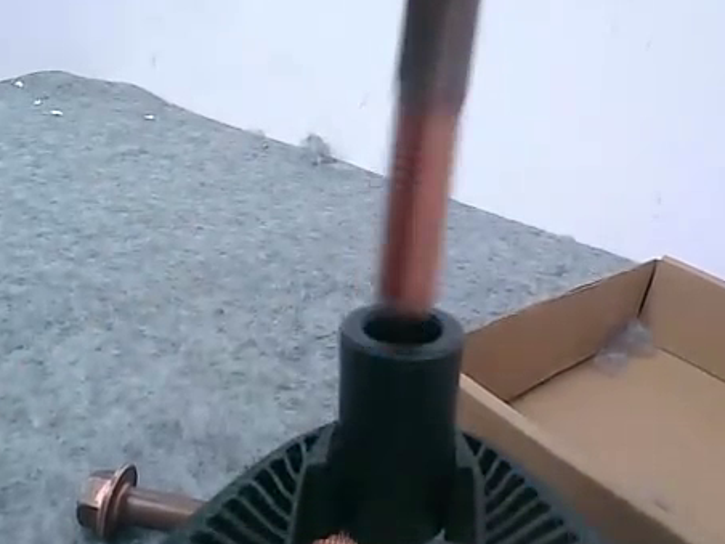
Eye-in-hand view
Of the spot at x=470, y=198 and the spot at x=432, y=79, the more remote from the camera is the spot at x=470, y=198.
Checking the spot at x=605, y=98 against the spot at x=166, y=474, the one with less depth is the spot at x=166, y=474.
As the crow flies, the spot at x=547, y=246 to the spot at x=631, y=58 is 12cm.
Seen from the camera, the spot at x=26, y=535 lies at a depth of 20cm.
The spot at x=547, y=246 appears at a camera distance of 46cm.
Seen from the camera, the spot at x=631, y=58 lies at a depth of 43cm.
